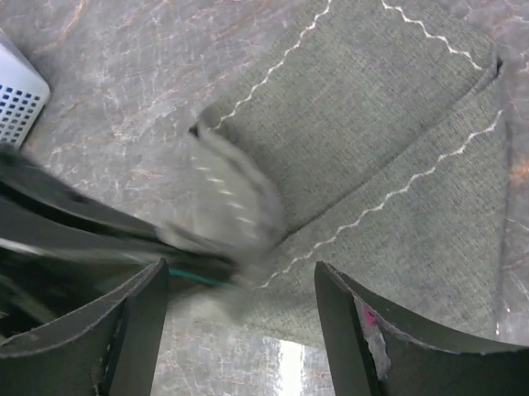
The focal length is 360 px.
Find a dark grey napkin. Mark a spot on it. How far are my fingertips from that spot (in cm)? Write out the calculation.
Where the fingertips would meet: at (241, 271), depth ≈ 14.9 cm
Dark grey napkin: at (369, 115), depth ≈ 29.4 cm
Forward = object depth - fingertip depth = 29.4 - 14.9 = 14.5 cm
Right of the fingertips ≈ 10.3 cm
Down from the fingertips ≈ -10.8 cm
Straight-line distance = sqrt(forward^2 + right^2 + down^2) = sqrt(14.5^2 + 10.3^2 + (-10.8)^2) = 20.8 cm
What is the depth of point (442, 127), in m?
0.24
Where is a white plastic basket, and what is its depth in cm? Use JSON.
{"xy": [2, 104], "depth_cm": 44.8}
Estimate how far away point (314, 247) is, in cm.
29.9
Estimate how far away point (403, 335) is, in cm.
7.5
